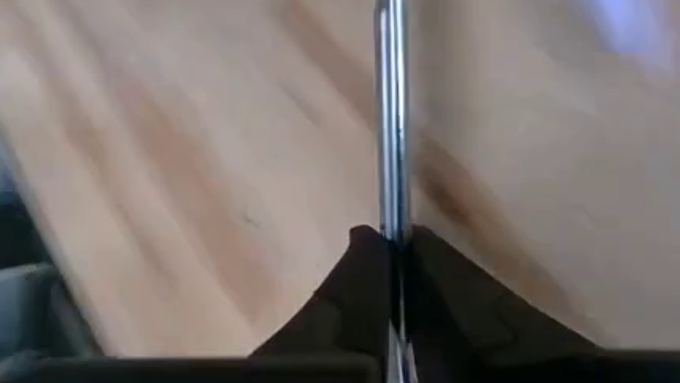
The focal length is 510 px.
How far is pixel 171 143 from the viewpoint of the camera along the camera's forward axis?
172 millimetres

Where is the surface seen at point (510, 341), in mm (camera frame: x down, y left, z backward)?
(18, -20, -61)

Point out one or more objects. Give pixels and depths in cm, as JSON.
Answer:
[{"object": "silver wrench", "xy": [388, 81], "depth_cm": 9.8}]

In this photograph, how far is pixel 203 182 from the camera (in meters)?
0.164

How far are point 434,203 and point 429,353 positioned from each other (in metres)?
0.034

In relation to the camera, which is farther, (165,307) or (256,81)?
(165,307)

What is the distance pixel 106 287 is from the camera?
0.831 ft

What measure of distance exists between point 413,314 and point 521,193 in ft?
0.092

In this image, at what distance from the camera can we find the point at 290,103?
0.411 feet

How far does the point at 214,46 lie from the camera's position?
0.462 ft

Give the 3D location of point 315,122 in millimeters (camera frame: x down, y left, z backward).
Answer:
(-16, 6, -121)

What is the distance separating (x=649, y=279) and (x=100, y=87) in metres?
0.192

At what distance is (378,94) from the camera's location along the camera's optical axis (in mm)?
101

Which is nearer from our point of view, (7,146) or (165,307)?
(165,307)

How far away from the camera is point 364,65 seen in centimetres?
10.6

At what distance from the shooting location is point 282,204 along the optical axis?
0.454ft

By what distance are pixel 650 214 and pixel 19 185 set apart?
33.9 centimetres

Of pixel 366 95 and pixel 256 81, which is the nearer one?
pixel 366 95
